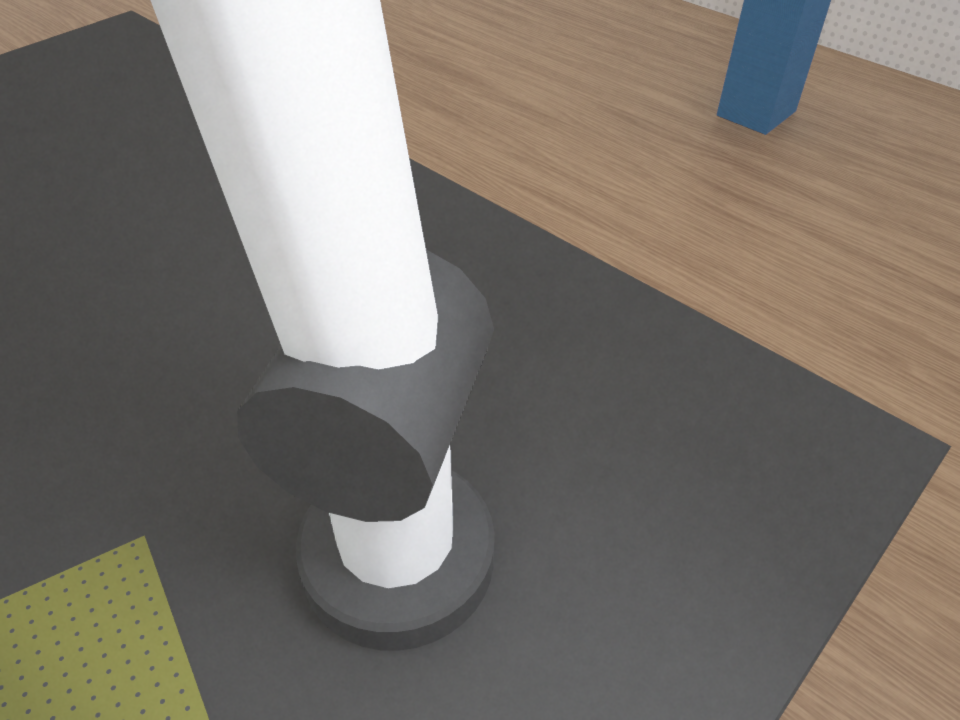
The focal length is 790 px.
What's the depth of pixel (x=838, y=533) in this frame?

58.4 centimetres

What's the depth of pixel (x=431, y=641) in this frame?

52.0 centimetres

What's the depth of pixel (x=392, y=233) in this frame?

33.4 centimetres

